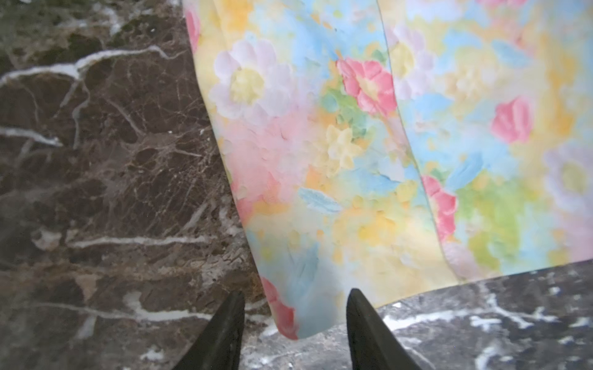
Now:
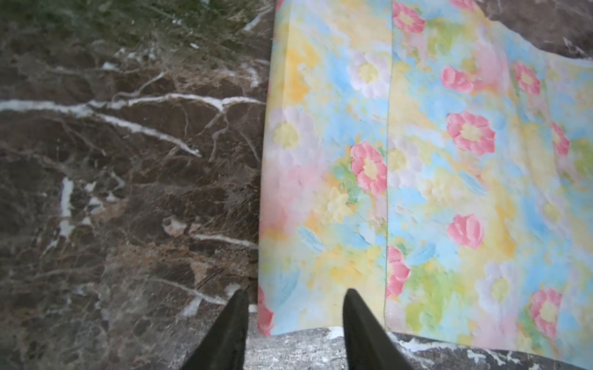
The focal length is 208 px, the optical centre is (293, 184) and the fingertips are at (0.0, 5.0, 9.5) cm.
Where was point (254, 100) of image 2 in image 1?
[119, 52]
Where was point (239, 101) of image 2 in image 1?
[99, 58]
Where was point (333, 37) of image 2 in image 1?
out of view
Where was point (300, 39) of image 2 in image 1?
out of view
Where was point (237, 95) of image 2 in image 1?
[94, 51]
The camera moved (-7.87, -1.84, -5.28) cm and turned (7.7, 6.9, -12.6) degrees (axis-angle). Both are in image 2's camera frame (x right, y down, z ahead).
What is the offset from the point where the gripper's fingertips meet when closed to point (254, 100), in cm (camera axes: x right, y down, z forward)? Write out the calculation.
Match in image 1: (119, 52)
Lens distortion: small
Without the rotation = (119, 52) rotated by (-7.7, -6.9, 12.6) degrees = (122, 40)
Parallax in x = 122 - 254 = -132 px
Pixels from centre = 122 - 293 = -171 px
Depth = (focal length * move right - pixels from centre * move ahead) / parallax = (208 * (-7.87) - (-171) * (-5.28)) / (-132) = (-1636.96 - 902.88) / (-132) = -2539.84 / (-132) = 19.2 cm
Right of the camera ≈ -3.6 cm
Down from the camera ≈ -7.3 cm
Offset = (right, down, depth) - fingertips = (-3.6, -7.3, 19.2) - (0.0, 5.0, 9.5) = (-3.6, -12.3, 9.7) cm
Is that point where the fingertips would close? no
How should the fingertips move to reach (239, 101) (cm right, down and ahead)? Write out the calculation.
Match in image 1: (99, 58)
Lens distortion: small
Without the rotation = (99, 58) rotated by (-7.7, -6.9, 12.6) degrees = (99, 40)
Parallax in x = 99 - 239 = -140 px
Pixels from centre = 99 - 293 = -194 px
Depth = (focal length * move right - pixels from centre * move ahead) / parallax = (208 * (-7.87) - (-194) * (-5.28)) / (-140) = (-1636.96 - 1024.32) / (-140) = -2661.28 / (-140) = 19.0 cm
Right of the camera ≈ -4.9 cm
Down from the camera ≈ -7.2 cm
Offset = (right, down, depth) - fingertips = (-4.9, -7.2, 19.0) - (0.0, 5.0, 9.5) = (-4.9, -12.2, 9.5) cm
Is that point where the fingertips would close? no
